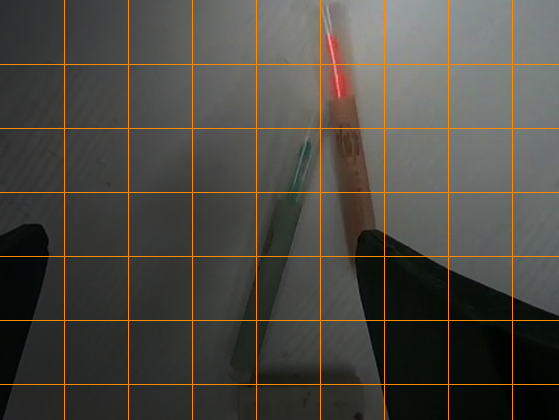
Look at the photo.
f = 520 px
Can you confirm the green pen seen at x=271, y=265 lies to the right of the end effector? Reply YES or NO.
YES

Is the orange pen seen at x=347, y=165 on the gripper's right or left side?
right

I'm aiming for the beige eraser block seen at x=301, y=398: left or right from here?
right

